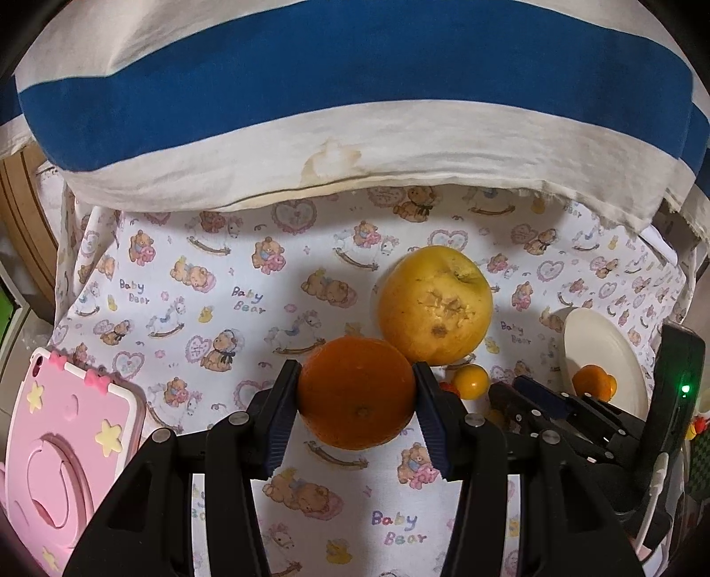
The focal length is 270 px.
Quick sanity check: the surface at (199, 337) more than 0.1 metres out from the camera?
yes

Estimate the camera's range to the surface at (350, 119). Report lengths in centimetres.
10.5 centimetres

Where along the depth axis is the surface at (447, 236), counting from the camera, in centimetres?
22.1 centimetres

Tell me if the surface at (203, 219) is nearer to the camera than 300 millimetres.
yes

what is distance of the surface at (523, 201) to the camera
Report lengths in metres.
0.181 metres

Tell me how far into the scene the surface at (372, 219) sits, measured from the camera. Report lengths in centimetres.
21.2 centimetres

